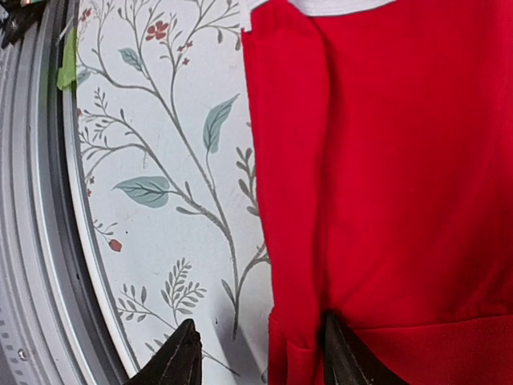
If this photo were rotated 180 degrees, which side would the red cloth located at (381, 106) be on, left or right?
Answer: Left.
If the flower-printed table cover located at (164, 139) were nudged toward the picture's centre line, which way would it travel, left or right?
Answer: Right.
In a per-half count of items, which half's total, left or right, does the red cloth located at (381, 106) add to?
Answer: Right.
